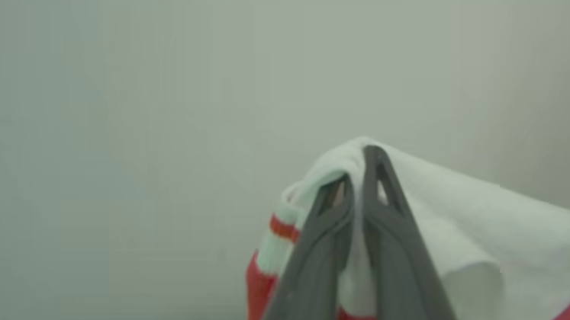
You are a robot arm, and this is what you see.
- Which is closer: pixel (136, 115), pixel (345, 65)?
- Pixel (136, 115) sits closer.
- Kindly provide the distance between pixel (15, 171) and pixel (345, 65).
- Best guess: 37.0 cm.
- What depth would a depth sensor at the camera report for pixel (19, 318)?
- Pixel (19, 318) sits about 43.8 cm away.
